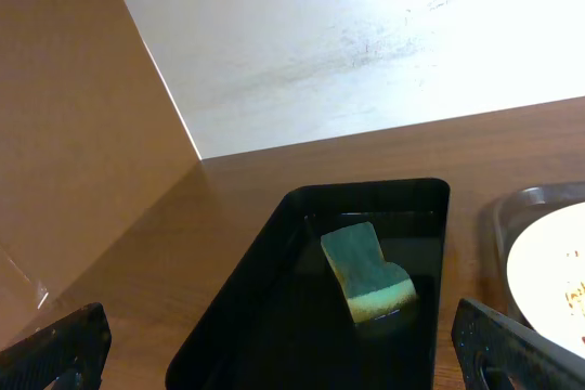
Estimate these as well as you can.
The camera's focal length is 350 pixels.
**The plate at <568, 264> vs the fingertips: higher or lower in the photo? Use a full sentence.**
The plate at <568, 264> is higher in the photo.

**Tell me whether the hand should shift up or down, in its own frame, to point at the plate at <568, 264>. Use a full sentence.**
For pointing at the plate at <568, 264>, the required vertical shift in the gripper's own frame is down.

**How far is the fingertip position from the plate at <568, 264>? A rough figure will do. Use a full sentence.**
The plate at <568, 264> is located 28cm from the end effector's fingertips.

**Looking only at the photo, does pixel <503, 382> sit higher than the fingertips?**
No.

